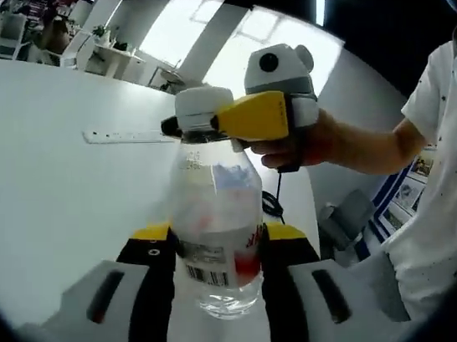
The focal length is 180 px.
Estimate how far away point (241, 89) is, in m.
2.693
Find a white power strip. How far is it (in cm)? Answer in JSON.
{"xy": [93, 137], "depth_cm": 31.5}
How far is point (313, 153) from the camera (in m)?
0.189
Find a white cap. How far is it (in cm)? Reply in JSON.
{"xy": [197, 104], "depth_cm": 8.7}
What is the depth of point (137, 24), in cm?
380.3
